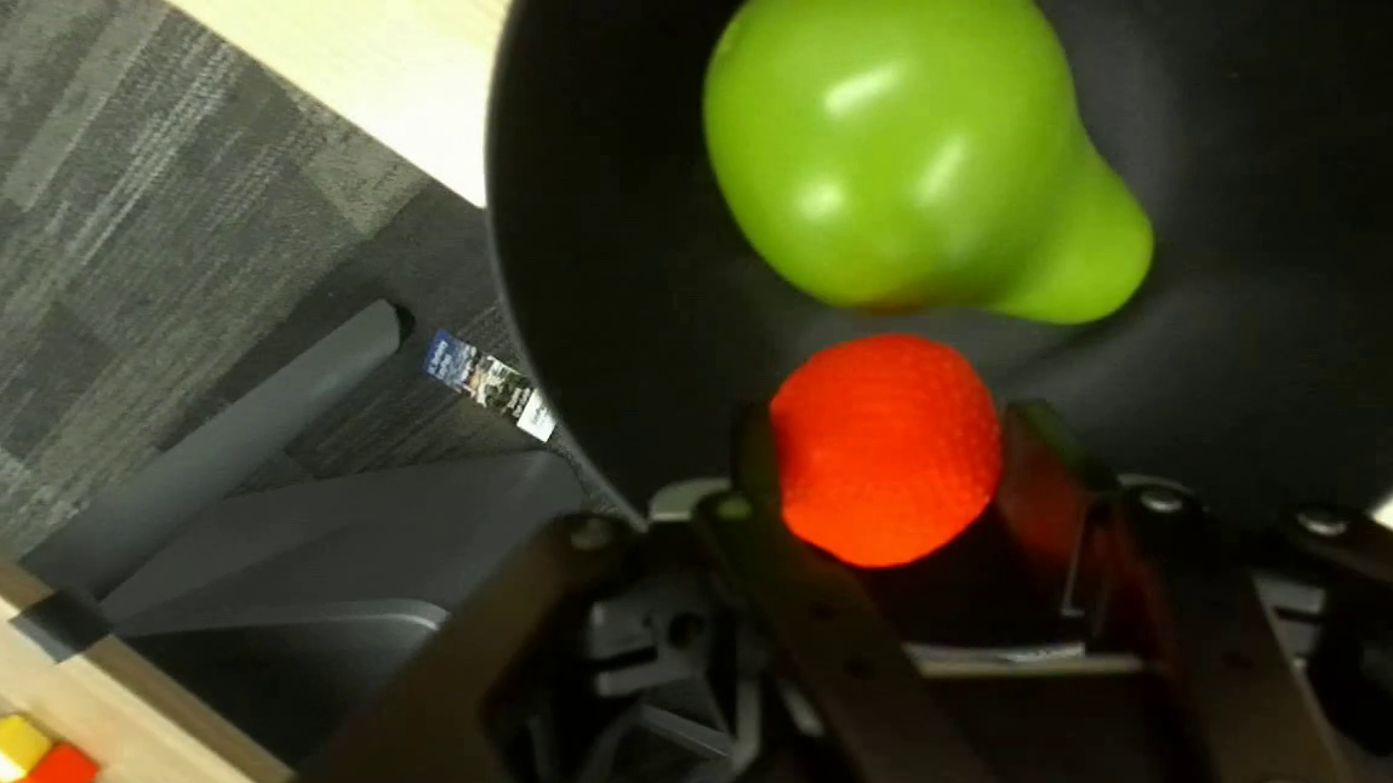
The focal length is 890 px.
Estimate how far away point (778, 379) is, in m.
0.220
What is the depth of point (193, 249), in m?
1.282
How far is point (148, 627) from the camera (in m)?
1.056
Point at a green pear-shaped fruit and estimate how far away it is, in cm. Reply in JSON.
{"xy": [914, 150], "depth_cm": 14.3}
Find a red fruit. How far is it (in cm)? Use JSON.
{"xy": [888, 451], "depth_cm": 15.9}
